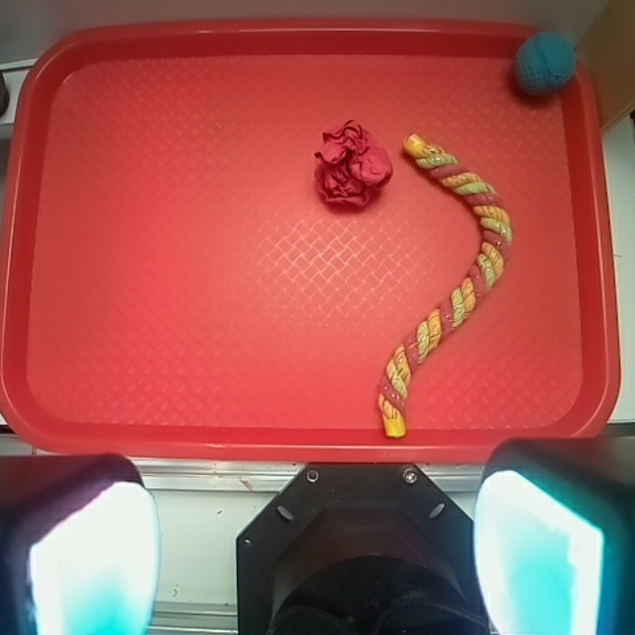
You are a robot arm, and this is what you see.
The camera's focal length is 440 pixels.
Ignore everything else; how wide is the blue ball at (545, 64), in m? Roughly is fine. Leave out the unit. 0.04
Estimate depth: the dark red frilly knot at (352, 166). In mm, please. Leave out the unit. 258
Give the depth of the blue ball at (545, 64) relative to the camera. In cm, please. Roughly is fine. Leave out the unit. 27
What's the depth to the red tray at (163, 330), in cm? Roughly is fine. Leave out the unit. 28
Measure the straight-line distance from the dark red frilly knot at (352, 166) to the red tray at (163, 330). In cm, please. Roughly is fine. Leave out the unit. 16
